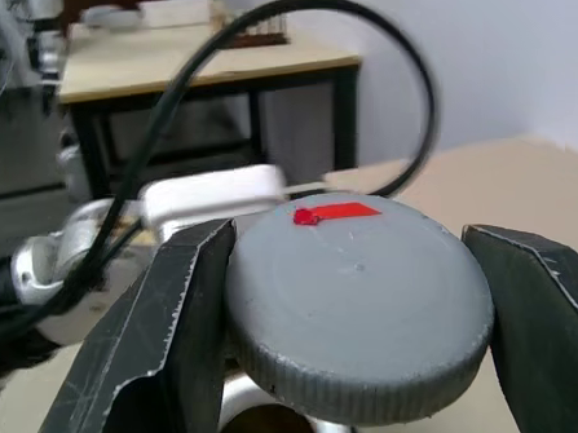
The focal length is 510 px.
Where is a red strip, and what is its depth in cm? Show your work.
Position in the image: (335, 211)
Endpoints: (293, 218), (373, 208)
Size in pixels = √((373 - 293)² + (218 - 208)²) = 81 px
Real size ≈ 1.6 cm
Depth = focal length × real size / size in pixels = 510 × 1.6 / 81 = 10.1 cm
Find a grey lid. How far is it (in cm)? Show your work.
Position in the image: (361, 314)
Endpoints: (226, 283), (488, 336)
Size in pixels = √((488 - 226)² + (336 - 283)²) = 267 px
Real size ≈ 4.3 cm
Depth = focal length × real size / size in pixels = 510 × 4.3 / 267 = 8.2 cm
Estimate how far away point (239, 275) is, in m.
0.089
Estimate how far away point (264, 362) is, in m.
0.076
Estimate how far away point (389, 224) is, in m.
0.099
